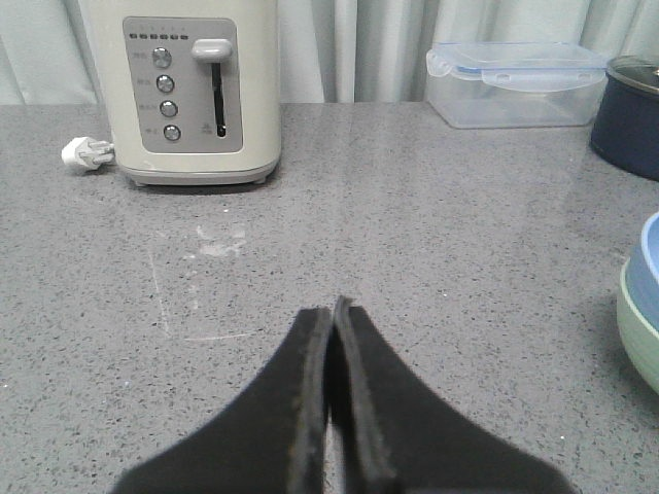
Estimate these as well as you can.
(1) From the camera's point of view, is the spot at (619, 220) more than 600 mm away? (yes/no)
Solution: no
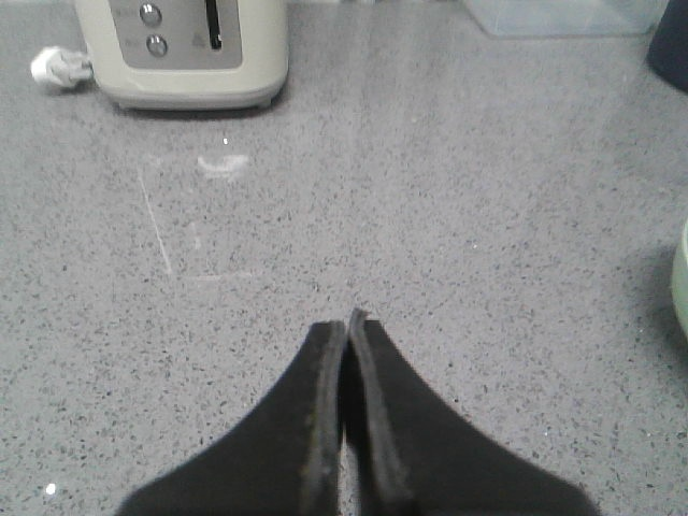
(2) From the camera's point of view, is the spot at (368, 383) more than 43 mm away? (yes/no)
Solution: yes
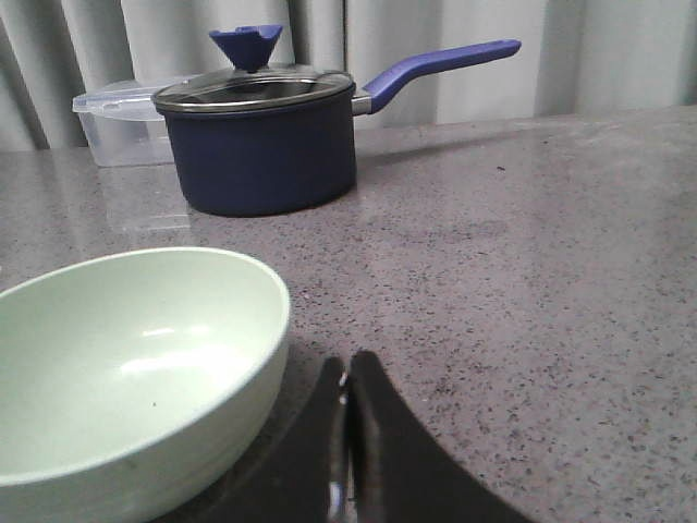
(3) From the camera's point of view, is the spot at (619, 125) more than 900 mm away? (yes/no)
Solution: no
